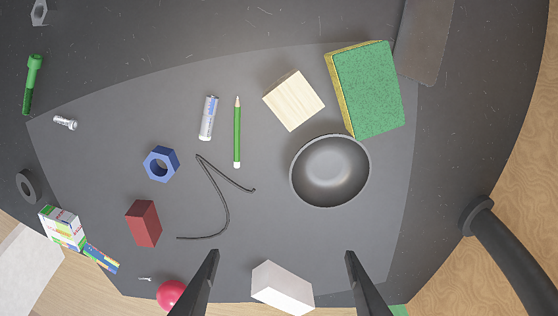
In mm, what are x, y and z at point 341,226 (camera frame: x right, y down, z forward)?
(92, 101, 342)

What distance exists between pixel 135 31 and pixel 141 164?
0.169 m

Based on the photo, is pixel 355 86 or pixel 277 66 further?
pixel 277 66

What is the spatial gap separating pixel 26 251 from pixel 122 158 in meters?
1.696

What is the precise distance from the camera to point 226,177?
29.6cm

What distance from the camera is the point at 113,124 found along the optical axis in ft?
0.857

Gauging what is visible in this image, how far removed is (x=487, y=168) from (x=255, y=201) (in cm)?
40.0

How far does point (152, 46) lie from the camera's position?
8.89 inches

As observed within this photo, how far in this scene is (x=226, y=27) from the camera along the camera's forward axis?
224 mm

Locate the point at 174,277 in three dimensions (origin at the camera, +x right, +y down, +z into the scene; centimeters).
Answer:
(-19.6, 22.5, 38.8)

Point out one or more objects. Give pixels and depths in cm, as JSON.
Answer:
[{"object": "battery", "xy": [208, 117], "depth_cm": 25.1}, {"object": "bowl", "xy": [329, 171], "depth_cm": 29.6}, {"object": "pencil", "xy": [237, 133], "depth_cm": 26.8}, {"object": "block", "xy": [292, 99], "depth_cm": 21.9}, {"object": "sponge", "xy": [366, 88], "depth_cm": 21.7}, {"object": "nut", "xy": [156, 168], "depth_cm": 28.0}]

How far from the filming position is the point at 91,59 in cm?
22.2

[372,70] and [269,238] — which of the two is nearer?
[372,70]

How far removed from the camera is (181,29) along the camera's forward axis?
0.221 metres

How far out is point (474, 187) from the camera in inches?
12.99

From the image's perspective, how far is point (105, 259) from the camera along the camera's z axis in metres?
0.371

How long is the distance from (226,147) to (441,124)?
0.288 metres
